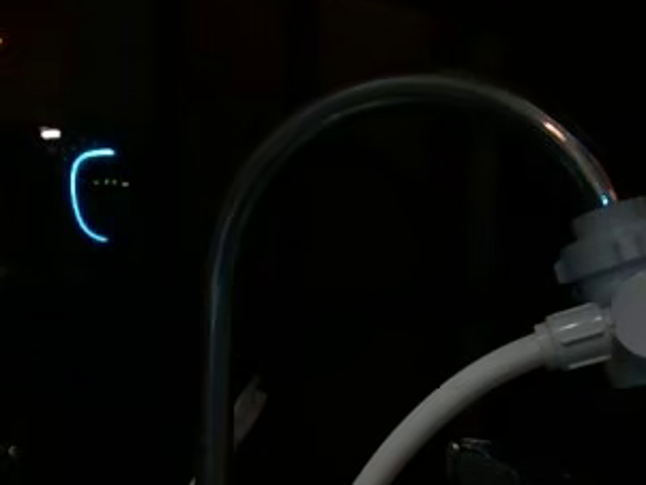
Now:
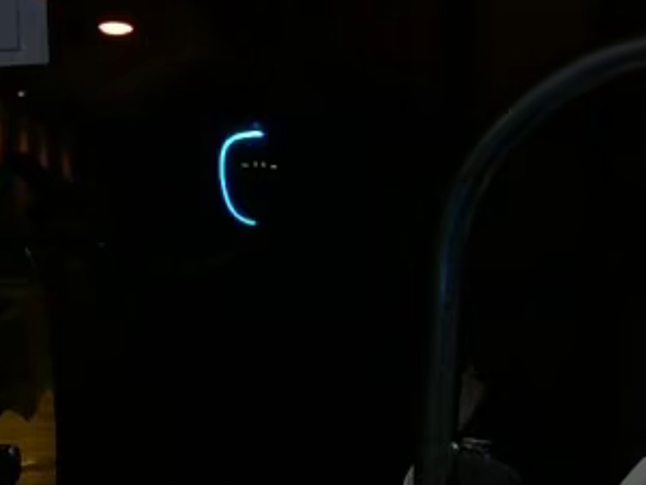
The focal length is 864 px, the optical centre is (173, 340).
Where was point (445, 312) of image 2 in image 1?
[215, 330]
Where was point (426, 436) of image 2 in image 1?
[205, 446]
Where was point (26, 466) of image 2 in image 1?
out of view
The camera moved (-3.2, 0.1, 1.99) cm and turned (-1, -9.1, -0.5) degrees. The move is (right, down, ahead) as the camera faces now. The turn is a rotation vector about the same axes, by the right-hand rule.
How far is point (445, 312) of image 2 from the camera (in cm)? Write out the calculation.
In image 1: (215, 330)
Lens distortion: small
Corrected for the turn = (215, 330) rotated by (1, 9.1, 0.5) degrees = (355, 316)
Shift in x = 355 − 445 = -90 px
Pixels from centre = 355 − 173 = 182 px
Depth = (focal length × move right − pixels from centre × move ahead) ÷ shift = (864 × (-3.2) − 182 × 1.99) ÷ (-90) = (-2764.8 − 362.18) ÷ (-90) = -3126.98 ÷ (-90) = 34.7 cm
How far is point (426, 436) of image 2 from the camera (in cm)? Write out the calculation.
In image 1: (205, 446)
Lens distortion: small
Corrected for the turn = (205, 446) rotated by (1, 9.1, 0.5) degrees = (343, 433)
Shift in x = 343 − 426 = -83 px
Pixels from centre = 343 − 173 = 170 px
Depth = (focal length × move right − pixels from centre × move ahead) ÷ shift = (864 × (-3.2) − 170 × 1.99) ÷ (-83) = (-2764.8 − 338.3) ÷ (-83) = -3103.1 ÷ (-83) = 37.4 cm
